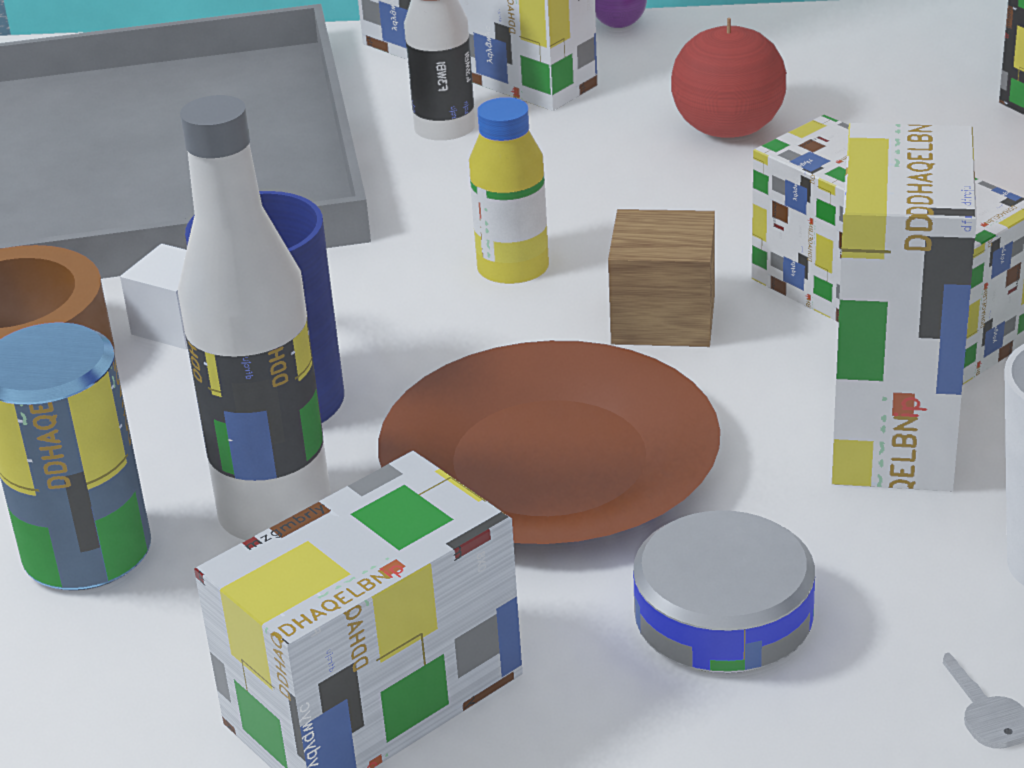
measured depth of the bottle seen at (246,334) - 37.7 inches.
dist the can seen at (724,591) to the bottle seen at (246,334) - 10.1 inches.
depth of the can seen at (724,591) - 36.4 inches.
distance from camera to the key seen at (988,712) - 35.3 inches.
